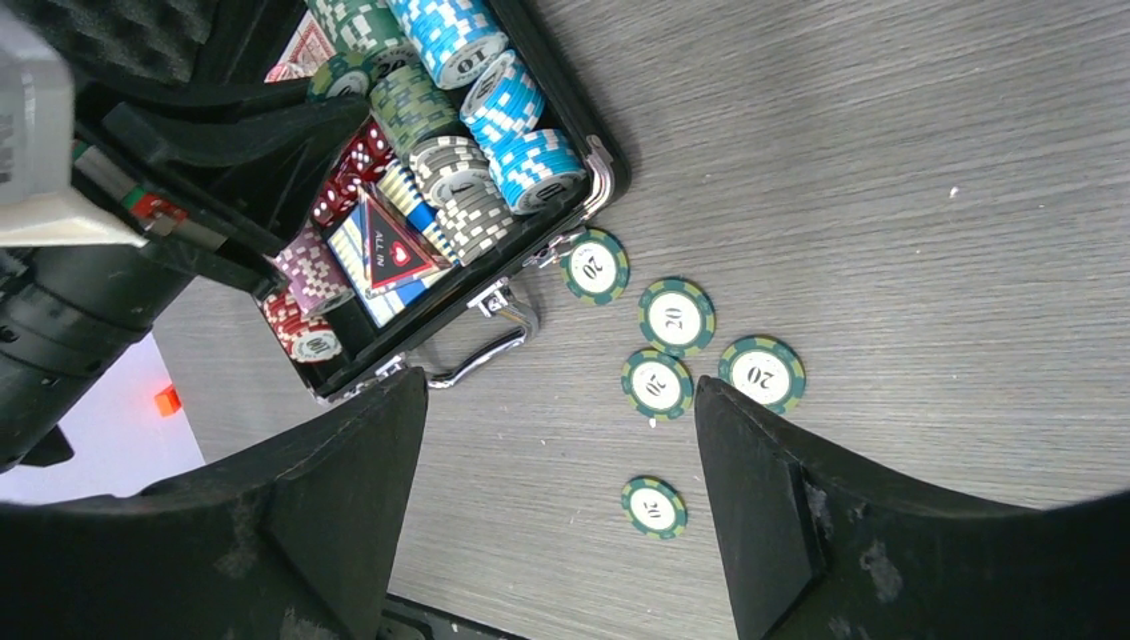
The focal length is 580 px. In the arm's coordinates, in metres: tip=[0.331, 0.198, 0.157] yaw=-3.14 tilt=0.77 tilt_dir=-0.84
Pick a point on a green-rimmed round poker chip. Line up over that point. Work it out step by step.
Green-rimmed round poker chip: at (594, 266)
Going straight down, the gripper lands at: (732, 273)
Gap right in the picture ~ -0.070 m
Gap up in the picture ~ -0.005 m
Picture right, in the arm's axes = (cos(yaw), sin(yaw)) = (cos(-3.14), sin(-3.14)) = (-1.000, -0.002)
Picture up, in the arm's axes = (-sin(yaw), cos(yaw)) = (0.002, -1.000)
Move = gap right * picture right + gap up * picture up = -0.070 * (-1.000, -0.002) + (-0.005) * (0.002, -1.000) = (0.070, 0.005) m
Target = tip + move = (0.331, 0.198) + (0.070, 0.005) = (0.401, 0.203) m
Length of the move = sqrt(0.070**2 + 0.005**2) = 0.070 m
Lined up before the move (within 0.02 m)? 0.070 >= 0.02, so no
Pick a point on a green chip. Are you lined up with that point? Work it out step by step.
Green chip: at (676, 310)
Going straight down, the gripper lands at: (732, 273)
Gap right in the picture ~ -0.025 m
Gap up in the picture ~ -0.021 m
Picture right, in the arm's axes = (cos(yaw), sin(yaw)) = (cos(-3.14), sin(-3.14)) = (-1.000, -0.002)
Picture up, in the arm's axes = (-sin(yaw), cos(yaw)) = (0.002, -1.000)
Move = gap right * picture right + gap up * picture up = -0.025 * (-1.000, -0.002) + (-0.021) * (0.002, -1.000) = (0.025, 0.021) m
Target = tip + move = (0.331, 0.198) + (0.025, 0.021) = (0.356, 0.219) m
Length of the move = sqrt(0.025**2 + 0.021**2) = 0.033 m
Lined up (within 0.02 m)? 0.033 >= 0.02, so no
